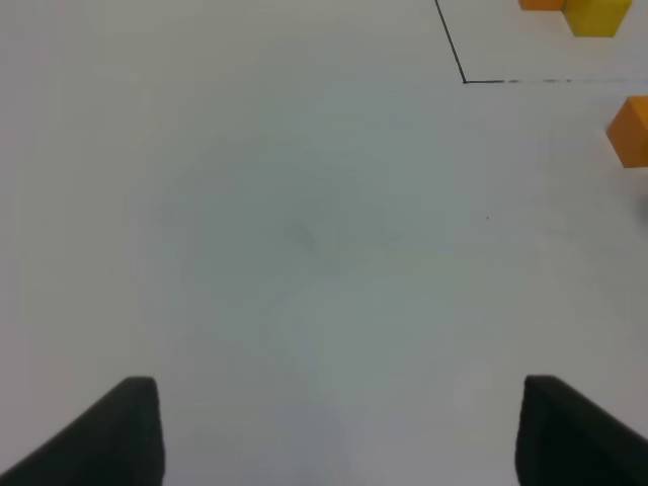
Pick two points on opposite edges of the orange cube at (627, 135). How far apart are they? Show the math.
Physical size ≈ 5.1 cm
Endpoints: (627, 98), (627, 167)
Size in the image = 167 - 98 = 69 px
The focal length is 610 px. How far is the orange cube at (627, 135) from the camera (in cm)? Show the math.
Distance = focal length * physical size / size in the image = 610 * 5.1 / 69 = 45.1 cm
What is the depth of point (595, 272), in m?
0.413
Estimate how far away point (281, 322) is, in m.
0.372
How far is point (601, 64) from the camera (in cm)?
54.1
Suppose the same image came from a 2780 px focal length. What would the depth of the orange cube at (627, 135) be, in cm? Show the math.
Distance = focal length * physical size / size in the image = 2780 * 5.1 / 69 = 205.5 cm
